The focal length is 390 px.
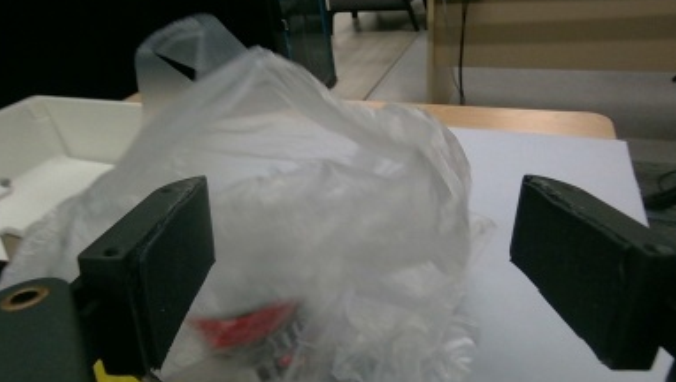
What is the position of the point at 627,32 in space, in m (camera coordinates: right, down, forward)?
(0.963, -0.527, 1.254)

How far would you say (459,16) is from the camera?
1.392m

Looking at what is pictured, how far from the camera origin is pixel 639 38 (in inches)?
49.28

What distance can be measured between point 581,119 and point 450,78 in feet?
4.652

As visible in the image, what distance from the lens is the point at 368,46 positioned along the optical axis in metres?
2.896

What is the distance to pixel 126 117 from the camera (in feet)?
1.417

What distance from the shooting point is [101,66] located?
3.729 ft

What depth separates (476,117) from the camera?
1.638 feet

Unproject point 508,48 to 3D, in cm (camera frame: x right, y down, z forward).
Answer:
(63.2, -52.7, 140.3)

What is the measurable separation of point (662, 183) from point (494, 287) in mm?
1454

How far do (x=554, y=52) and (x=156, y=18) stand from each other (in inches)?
54.88

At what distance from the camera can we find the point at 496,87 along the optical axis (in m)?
2.085

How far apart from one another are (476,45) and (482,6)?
0.137 meters

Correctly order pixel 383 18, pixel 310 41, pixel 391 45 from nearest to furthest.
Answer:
pixel 310 41 → pixel 391 45 → pixel 383 18

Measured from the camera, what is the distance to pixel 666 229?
1.161 m

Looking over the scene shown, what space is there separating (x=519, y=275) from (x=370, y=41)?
2.997 meters

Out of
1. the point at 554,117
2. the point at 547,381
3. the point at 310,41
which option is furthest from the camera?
the point at 310,41

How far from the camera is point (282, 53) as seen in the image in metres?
1.640

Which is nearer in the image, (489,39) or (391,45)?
(489,39)

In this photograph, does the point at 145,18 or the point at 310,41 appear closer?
the point at 145,18

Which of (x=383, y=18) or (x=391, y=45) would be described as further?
(x=383, y=18)

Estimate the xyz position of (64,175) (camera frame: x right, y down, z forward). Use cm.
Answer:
(-33.8, -1.9, 47.5)

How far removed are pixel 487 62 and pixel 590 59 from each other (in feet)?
1.125
